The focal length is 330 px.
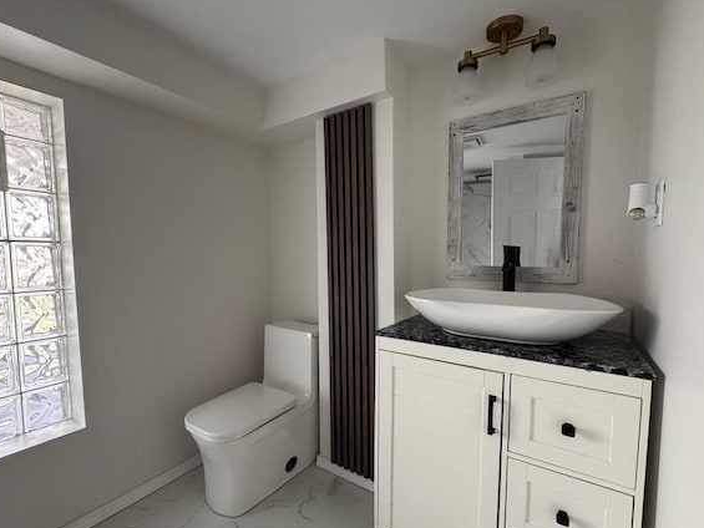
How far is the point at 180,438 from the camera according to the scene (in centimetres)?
185

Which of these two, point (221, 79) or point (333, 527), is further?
point (221, 79)

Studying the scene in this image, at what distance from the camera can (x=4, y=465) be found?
1.28 meters

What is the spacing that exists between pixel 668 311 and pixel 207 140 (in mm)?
2173

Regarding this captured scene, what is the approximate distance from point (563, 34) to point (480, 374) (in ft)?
4.59

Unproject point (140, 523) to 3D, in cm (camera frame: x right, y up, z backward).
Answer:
(-98, -121, -151)

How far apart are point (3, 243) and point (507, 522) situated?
212cm

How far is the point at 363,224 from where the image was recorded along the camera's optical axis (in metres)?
1.64

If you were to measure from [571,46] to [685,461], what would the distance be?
147cm

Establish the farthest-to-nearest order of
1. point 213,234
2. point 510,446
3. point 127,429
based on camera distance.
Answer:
point 213,234 > point 127,429 > point 510,446

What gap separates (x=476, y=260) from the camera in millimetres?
1546

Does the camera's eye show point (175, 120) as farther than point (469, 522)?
Yes

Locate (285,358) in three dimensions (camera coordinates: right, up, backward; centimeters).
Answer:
(-40, -58, -200)

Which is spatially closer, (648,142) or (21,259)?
(648,142)

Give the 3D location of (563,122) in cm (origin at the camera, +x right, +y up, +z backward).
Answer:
(87, 58, -133)

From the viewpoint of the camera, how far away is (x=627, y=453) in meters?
0.81

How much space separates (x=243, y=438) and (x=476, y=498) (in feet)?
3.38

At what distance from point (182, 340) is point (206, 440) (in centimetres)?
61

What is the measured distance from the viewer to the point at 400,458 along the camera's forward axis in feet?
3.96

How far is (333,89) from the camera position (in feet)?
5.38

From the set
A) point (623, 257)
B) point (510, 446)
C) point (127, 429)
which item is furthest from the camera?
point (127, 429)

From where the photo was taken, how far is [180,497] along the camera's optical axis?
1672 mm

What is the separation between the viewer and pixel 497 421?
0.99 meters
